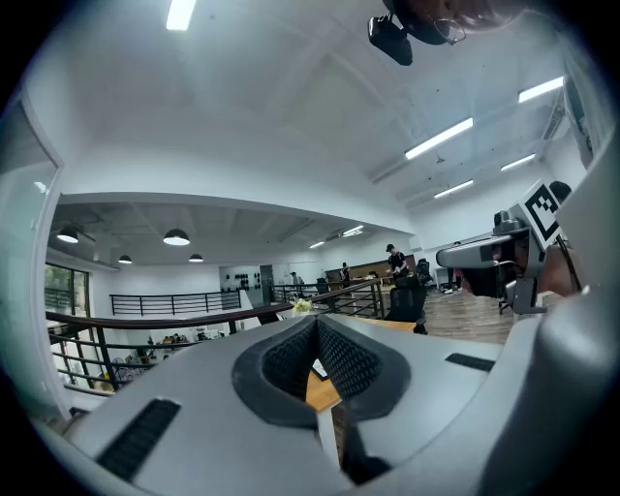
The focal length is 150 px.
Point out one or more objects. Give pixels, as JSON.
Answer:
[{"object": "table", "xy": [320, 387]}]

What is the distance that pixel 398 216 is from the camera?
4.369 meters

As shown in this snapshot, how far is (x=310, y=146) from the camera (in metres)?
2.611

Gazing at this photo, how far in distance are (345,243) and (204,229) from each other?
21.074ft

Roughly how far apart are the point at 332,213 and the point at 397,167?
8.338ft

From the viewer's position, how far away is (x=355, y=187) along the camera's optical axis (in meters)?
3.136

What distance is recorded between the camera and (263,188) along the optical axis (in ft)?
5.748

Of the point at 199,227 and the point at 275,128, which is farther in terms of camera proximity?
the point at 199,227

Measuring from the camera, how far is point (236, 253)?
6.513 metres

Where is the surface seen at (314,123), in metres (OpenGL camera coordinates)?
(0.063, 2.236, -2.209)

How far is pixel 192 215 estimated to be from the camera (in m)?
4.054

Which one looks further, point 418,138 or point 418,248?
point 418,248

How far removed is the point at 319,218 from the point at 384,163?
2.634 metres

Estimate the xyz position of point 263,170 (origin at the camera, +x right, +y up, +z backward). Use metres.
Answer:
(-0.659, 1.042, -1.824)

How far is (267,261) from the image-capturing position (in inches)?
289.53

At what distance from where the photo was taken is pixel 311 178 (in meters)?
2.352

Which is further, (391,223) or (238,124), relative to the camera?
(391,223)

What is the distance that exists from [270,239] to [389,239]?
5901 millimetres
